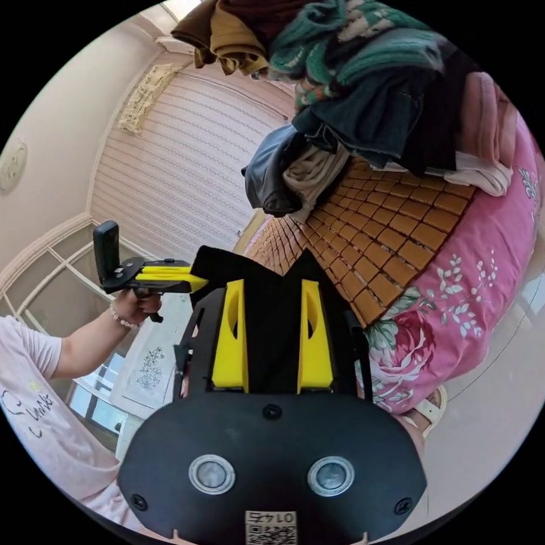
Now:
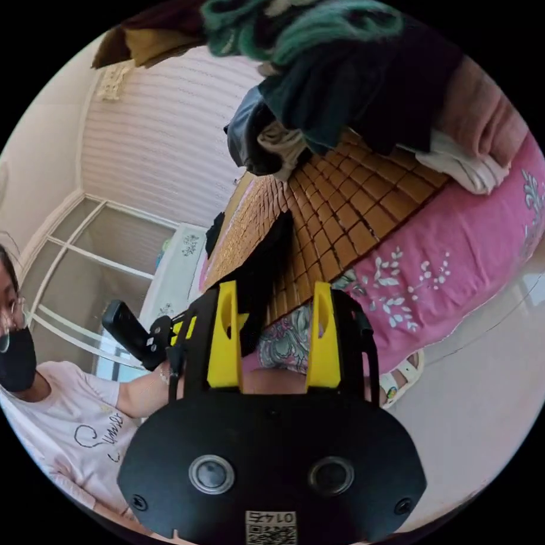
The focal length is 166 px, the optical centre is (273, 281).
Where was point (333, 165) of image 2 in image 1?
[359, 200]
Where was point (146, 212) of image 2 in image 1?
[148, 252]
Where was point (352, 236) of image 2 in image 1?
[404, 255]
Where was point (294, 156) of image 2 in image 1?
[314, 196]
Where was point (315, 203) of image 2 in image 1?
[347, 235]
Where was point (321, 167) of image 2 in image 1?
[345, 203]
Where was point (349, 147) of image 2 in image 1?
[373, 182]
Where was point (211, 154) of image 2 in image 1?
[217, 204]
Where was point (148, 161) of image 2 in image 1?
[157, 202]
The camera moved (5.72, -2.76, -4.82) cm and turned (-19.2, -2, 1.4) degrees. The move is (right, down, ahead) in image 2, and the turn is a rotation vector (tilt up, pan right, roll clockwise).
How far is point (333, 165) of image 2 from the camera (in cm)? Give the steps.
Match in image 1: (359, 200)
Lens distortion: too large to triangulate
Depth by eye ≈ 23.8 cm
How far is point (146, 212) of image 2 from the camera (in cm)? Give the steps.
Match in image 1: (148, 252)
Lens distortion: too large to triangulate
Depth by eye ≈ 194.0 cm
